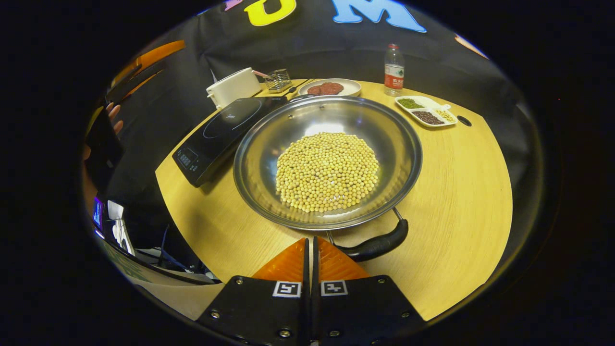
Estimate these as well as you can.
Measure the straight-line distance from the plate at column 350, row 87 to point column 392, row 255. (in mm)
549

how far away is the pot at column 269, row 158 from the white toaster at column 234, row 87
(in mm)
480

How much more remote from the camera is the induction cooktop at column 216, row 132 than the pot at column 269, row 158? (in mm)
68

Work out how far point column 365, row 135 is from the induction cooktop at column 216, row 132. (in mm)
359

Range to the white toaster at column 234, row 87? (in mm)
468

How far is point column 365, row 135 from me, looking through this camera? (in mm)
262

How far is point column 410, row 168 away from point column 239, row 251? (in mm)
283

